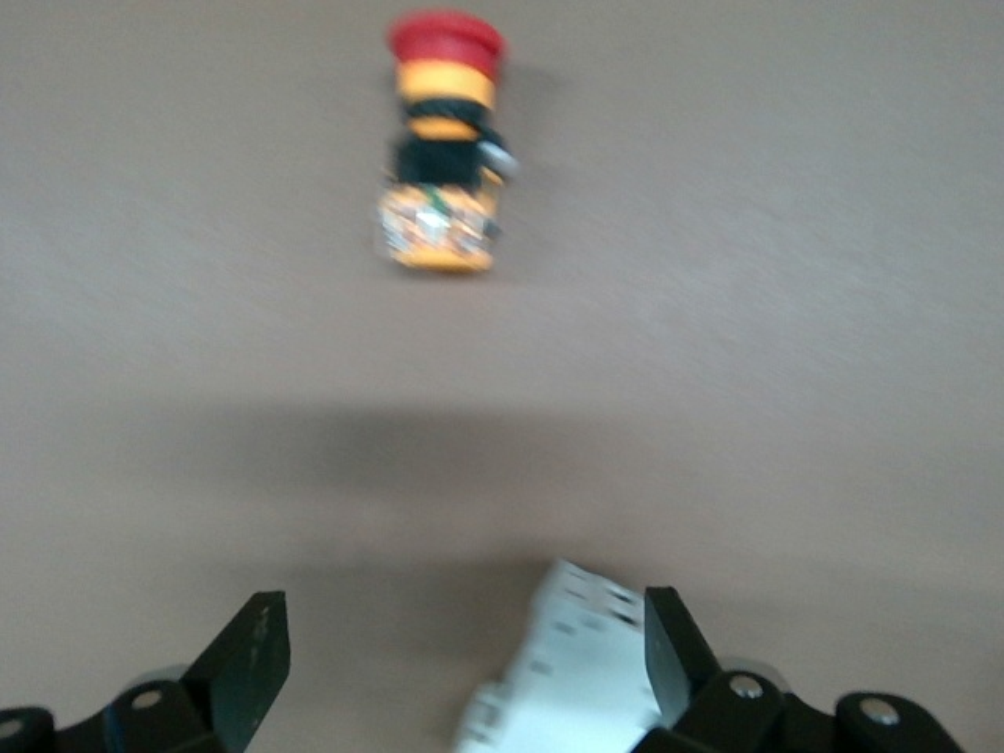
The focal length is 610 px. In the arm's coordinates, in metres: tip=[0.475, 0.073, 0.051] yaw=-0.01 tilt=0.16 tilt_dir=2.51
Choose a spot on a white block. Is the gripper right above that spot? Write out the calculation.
White block: at (573, 675)
Spot straight below the gripper: (496, 536)
Error right in the image ≈ 0.028 m
Error up in the image ≈ -0.033 m
Image right, in the arm's axes = (cos(yaw), sin(yaw)) = (cos(-0.01), sin(-0.01)) = (1.000, -0.010)
Image up, in the arm's axes = (-sin(yaw), cos(yaw)) = (0.010, 1.000)
Move = error right · image right + error up · image up = 0.028 · (1.000, -0.010) + (-0.033) · (0.010, 1.000) = (0.028, -0.033) m
New position = tip + move = (0.475, 0.073) + (0.028, -0.033) = (0.503, 0.040) m
Length of the move = √(0.028² + (-0.033)²) = 0.043 m
Lined up (within 0.02 m)? 0.043 ≥ 0.02, so no
